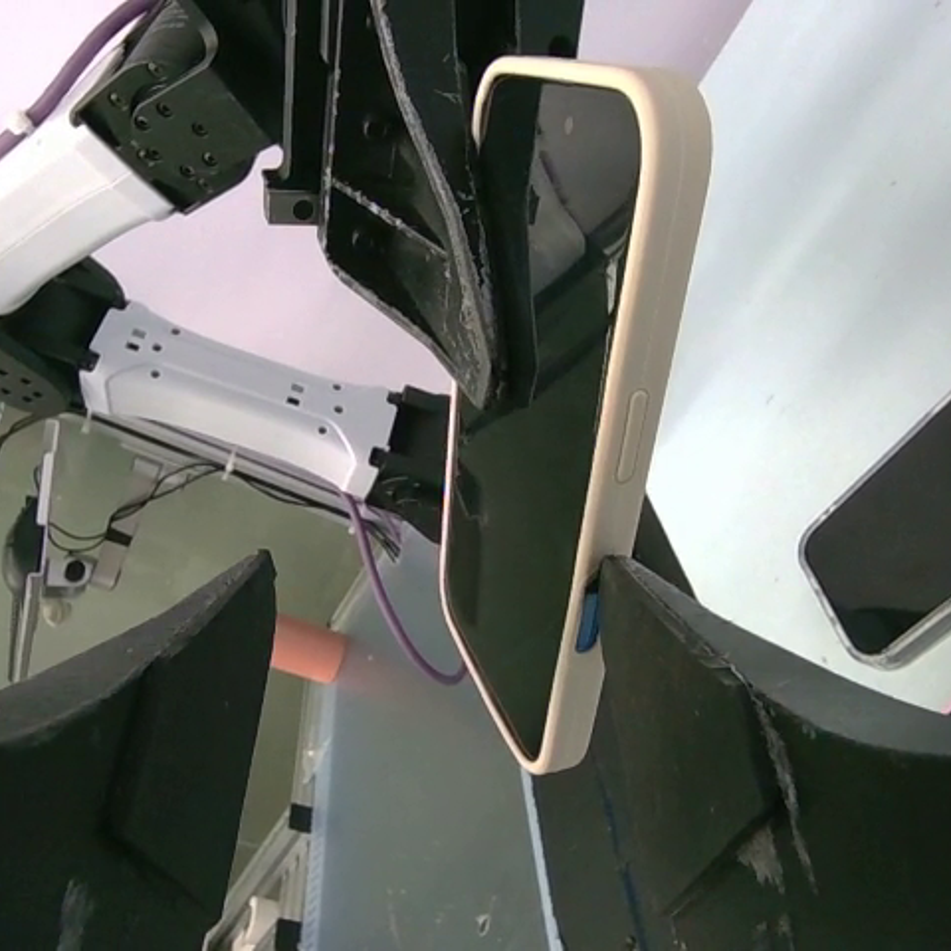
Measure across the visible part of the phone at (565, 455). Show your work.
Real size ≈ 13.7 cm
Edge pixels: (540, 772), (598, 65)
Size in pixels = √((598 − 540)² + (772 − 65)²) = 709 px
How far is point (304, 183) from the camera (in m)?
0.221
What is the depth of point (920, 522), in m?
0.295
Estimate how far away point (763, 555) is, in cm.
37.7
